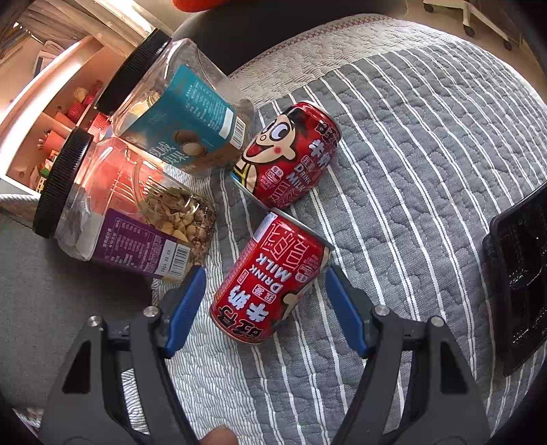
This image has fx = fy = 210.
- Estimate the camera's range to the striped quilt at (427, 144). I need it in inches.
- Close to 5 inches.
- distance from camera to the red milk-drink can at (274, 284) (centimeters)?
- Estimated at 11 centimeters.
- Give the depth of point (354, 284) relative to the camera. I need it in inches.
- Roughly 5 inches.
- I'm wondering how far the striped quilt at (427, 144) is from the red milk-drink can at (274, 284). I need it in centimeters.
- About 17 centimeters, straight-line.
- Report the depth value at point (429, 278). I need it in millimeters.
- I'd say 107 millimeters.
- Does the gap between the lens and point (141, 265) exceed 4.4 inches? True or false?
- True
